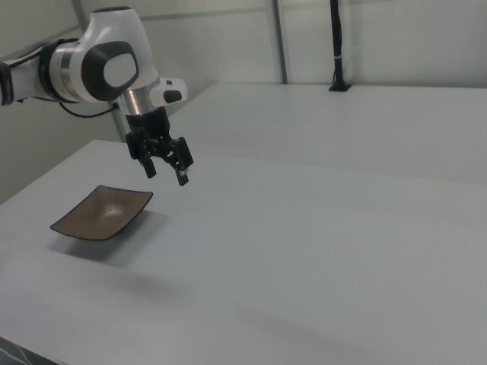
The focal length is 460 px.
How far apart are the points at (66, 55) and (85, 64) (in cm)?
4.6
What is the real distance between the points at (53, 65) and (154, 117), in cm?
19.5
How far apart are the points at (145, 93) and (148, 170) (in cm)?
20.4
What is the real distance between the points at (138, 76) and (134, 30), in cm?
7.6
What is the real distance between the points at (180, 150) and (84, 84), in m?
0.23
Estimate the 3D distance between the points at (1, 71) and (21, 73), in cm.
3.8
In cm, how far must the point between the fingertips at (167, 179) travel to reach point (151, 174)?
4.4
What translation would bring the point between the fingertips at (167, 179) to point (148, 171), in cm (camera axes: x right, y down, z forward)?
-4.3, -1.8, 0.9
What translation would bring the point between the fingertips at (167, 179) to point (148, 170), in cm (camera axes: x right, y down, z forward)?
-4.3, -1.9, 0.8
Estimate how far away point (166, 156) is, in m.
0.90
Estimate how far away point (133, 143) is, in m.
0.94
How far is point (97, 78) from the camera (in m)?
0.71
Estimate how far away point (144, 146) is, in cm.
91.0
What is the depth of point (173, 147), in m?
0.87
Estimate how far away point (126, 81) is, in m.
0.75
